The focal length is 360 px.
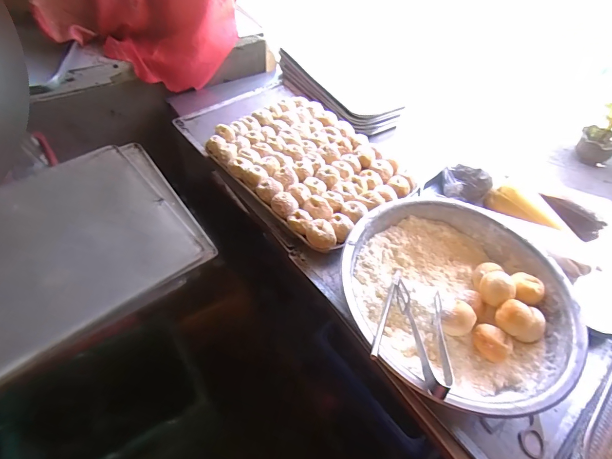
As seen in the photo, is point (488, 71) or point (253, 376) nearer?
point (253, 376)

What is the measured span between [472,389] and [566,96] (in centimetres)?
225.9

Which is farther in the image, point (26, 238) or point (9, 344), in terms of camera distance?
point (26, 238)

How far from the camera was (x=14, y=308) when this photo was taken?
1.657 feet

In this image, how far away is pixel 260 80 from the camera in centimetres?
103.5

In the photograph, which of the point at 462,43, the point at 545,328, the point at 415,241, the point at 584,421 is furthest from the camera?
the point at 462,43

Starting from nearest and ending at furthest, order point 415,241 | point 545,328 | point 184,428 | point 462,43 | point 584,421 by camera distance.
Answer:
point 584,421 → point 545,328 → point 415,241 → point 184,428 → point 462,43

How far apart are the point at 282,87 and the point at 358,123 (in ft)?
0.831

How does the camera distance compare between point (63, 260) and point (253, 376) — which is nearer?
point (63, 260)

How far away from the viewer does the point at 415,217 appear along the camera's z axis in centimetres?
62.2

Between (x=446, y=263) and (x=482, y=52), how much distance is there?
197.5 centimetres

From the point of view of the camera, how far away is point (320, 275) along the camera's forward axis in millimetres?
610

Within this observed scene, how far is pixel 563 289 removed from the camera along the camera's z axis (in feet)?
1.740

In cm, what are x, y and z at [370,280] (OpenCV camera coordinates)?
(10.0, 7.9, 56.1)

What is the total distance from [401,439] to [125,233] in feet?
2.133

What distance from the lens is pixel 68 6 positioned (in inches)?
31.08

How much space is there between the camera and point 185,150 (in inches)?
40.41

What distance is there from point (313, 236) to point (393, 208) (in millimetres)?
140

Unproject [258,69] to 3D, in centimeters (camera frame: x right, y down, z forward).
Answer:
(-13.7, -45.8, 102.8)

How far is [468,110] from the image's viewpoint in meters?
2.199

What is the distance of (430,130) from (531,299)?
1.783m

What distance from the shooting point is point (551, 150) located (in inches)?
85.53

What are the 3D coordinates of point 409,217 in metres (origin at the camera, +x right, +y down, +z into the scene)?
(0.179, -0.022, 0.620)
